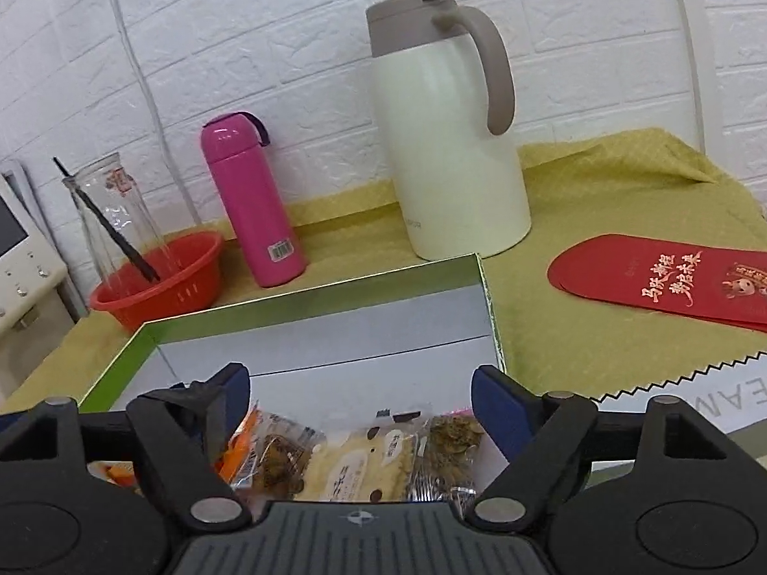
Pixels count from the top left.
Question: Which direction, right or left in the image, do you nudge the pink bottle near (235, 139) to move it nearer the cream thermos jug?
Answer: right

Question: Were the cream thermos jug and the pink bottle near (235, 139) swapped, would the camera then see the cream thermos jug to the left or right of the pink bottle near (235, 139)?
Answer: left

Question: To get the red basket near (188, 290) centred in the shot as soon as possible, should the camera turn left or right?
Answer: left

